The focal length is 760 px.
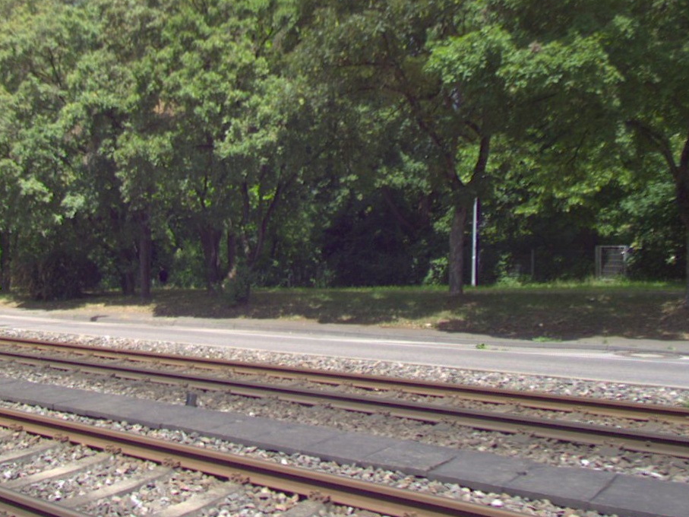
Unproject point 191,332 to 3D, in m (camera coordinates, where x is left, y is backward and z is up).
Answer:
(3.44, -16.75, -1.63)

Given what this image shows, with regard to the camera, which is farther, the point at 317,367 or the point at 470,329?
the point at 470,329

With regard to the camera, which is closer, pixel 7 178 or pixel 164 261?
pixel 7 178

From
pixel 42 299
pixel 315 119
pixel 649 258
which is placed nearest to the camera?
pixel 315 119

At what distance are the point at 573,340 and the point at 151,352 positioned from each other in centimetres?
773

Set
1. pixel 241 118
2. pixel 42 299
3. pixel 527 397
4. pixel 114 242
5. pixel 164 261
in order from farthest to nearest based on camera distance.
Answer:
1. pixel 164 261
2. pixel 42 299
3. pixel 114 242
4. pixel 241 118
5. pixel 527 397

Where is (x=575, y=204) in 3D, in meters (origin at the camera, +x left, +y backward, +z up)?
(-8.04, -29.67, 1.87)

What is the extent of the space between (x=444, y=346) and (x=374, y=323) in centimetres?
376

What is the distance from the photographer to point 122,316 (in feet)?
68.6

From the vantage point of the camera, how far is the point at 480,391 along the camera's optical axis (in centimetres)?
860

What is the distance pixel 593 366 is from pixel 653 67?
218 inches

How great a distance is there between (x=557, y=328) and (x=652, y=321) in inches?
64.6

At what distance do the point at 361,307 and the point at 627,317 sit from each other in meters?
5.97

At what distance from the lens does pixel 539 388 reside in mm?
8878

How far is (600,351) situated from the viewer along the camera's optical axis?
1352cm

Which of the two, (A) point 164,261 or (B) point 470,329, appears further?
(A) point 164,261

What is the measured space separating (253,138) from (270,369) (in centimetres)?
828

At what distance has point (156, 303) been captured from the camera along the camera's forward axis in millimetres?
22769

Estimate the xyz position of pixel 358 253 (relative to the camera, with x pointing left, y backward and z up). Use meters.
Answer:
(-0.61, -39.36, 0.23)

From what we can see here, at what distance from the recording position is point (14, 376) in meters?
9.14

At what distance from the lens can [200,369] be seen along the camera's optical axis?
34.9 feet

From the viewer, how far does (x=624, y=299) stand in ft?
58.7

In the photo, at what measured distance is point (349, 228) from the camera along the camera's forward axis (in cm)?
4470
